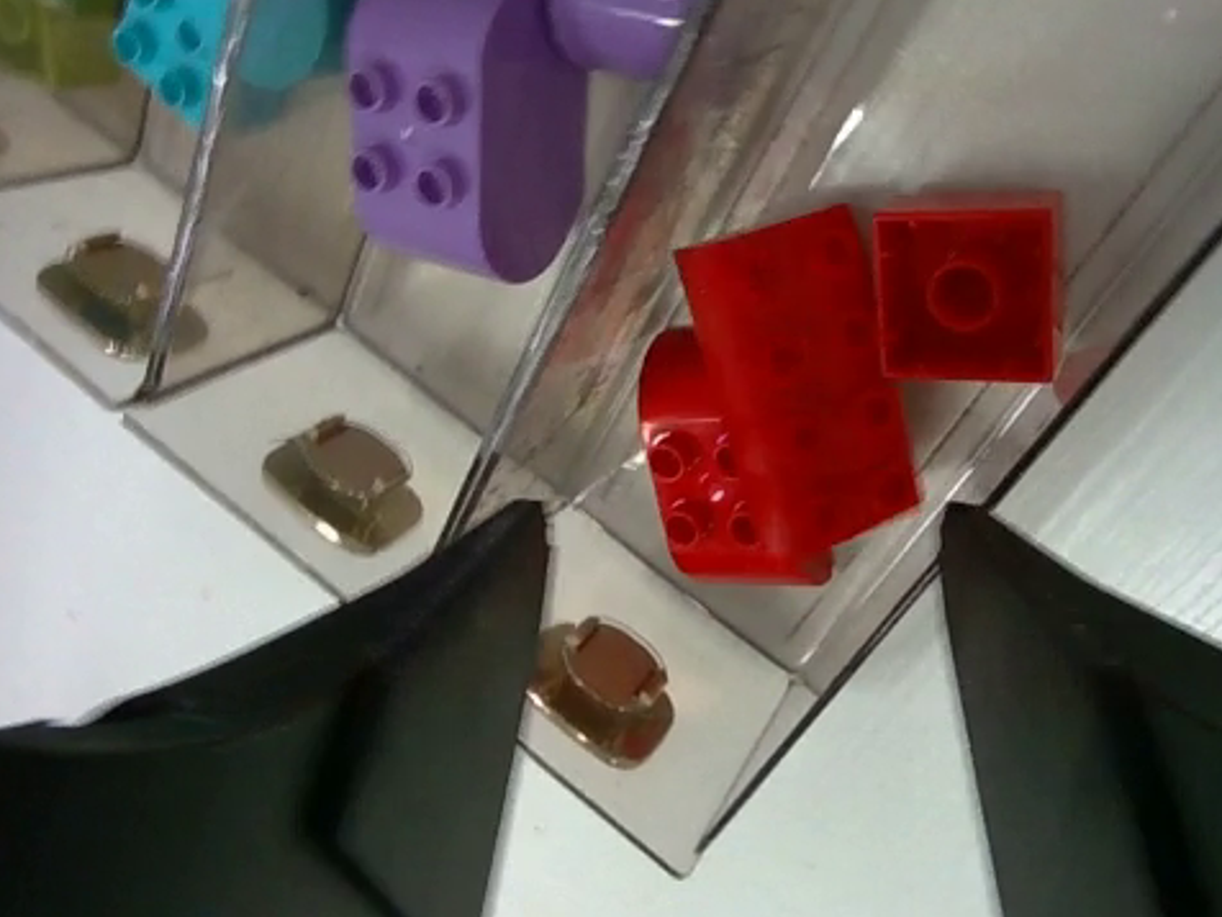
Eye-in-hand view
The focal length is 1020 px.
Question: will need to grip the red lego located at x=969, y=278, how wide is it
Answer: 0.031 m

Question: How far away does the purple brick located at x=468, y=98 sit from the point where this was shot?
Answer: 0.189 m

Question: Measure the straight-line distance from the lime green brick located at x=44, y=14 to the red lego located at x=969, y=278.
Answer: 0.236 m

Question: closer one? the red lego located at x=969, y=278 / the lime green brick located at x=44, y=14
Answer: the red lego

